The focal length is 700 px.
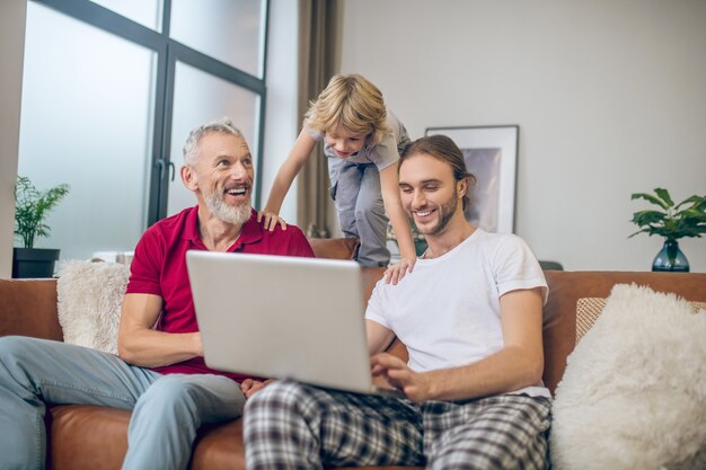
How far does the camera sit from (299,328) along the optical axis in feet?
3.96

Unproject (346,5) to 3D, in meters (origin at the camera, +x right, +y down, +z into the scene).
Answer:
(-0.05, -1.77, 5.38)

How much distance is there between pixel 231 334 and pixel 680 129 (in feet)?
13.2

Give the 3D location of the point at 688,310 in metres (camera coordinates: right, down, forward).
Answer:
(0.73, 0.16, 1.53)

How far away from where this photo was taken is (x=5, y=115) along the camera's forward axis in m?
2.87

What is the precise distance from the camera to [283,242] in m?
2.02

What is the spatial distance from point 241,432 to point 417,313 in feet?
1.64

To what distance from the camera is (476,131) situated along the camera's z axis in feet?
16.0

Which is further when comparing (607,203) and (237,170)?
(607,203)

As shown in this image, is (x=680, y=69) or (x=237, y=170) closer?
(x=237, y=170)

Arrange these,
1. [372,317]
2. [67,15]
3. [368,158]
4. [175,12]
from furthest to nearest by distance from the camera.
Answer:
1. [175,12]
2. [67,15]
3. [368,158]
4. [372,317]

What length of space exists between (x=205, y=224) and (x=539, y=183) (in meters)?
3.22

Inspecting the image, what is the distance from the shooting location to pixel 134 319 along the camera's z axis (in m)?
1.89

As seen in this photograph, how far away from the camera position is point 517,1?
4898 mm

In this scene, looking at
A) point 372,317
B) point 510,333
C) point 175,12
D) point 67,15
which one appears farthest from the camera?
point 175,12

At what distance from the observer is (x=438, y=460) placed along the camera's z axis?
1250mm

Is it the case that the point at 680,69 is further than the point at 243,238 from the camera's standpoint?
Yes

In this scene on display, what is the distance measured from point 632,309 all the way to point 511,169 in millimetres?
3322

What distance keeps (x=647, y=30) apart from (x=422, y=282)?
3.62 meters

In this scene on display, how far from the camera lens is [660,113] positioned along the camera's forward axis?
453 cm

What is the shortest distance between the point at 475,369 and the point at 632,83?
12.4 ft

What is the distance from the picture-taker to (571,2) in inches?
188

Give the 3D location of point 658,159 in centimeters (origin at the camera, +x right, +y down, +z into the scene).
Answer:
(197, -49, 452)
